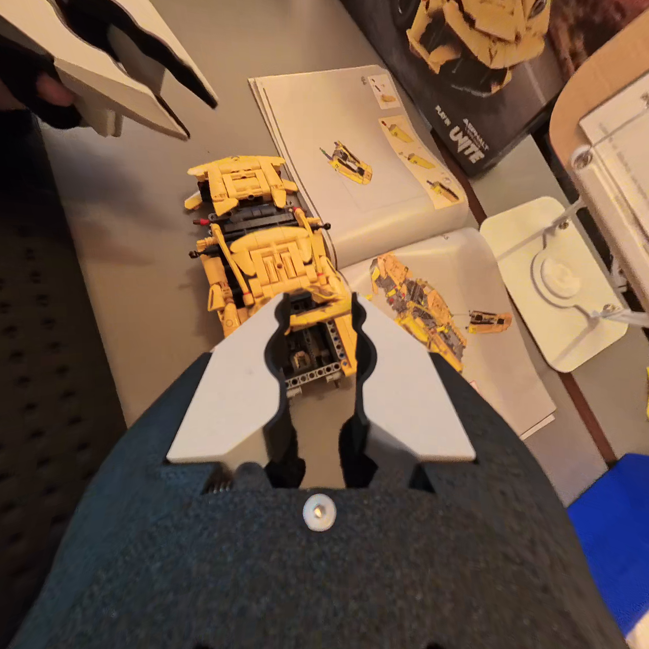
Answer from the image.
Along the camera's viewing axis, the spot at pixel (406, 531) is 1.9 inches out.
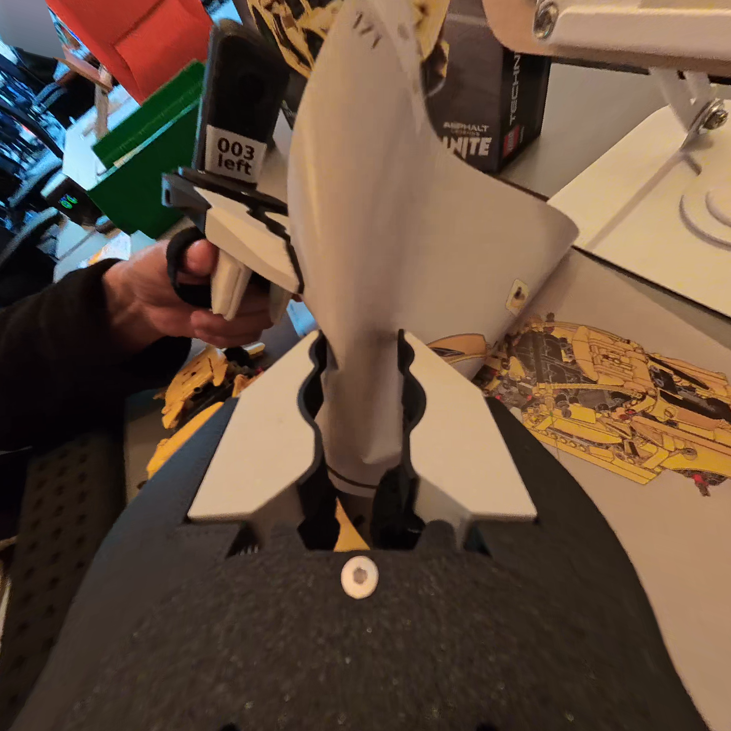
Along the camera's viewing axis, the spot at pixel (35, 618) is 9.4 inches out.
